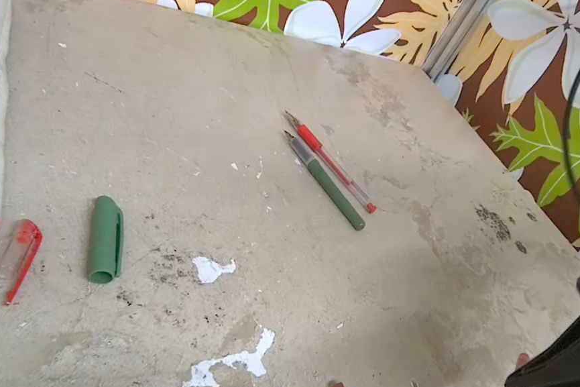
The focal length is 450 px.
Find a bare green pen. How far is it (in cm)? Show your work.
Location: (309, 161)
Endpoints: (285, 131), (363, 228)
Apparent size = √((363 - 285)² + (228 - 131)²) = 124 px
True size ≈ 12.6 cm
Distance from the camera = focal length · true size / apparent size = 450 · 12.6 / 124 = 45.7 cm
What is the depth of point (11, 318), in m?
0.23
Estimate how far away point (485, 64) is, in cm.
81.5
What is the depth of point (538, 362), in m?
0.28
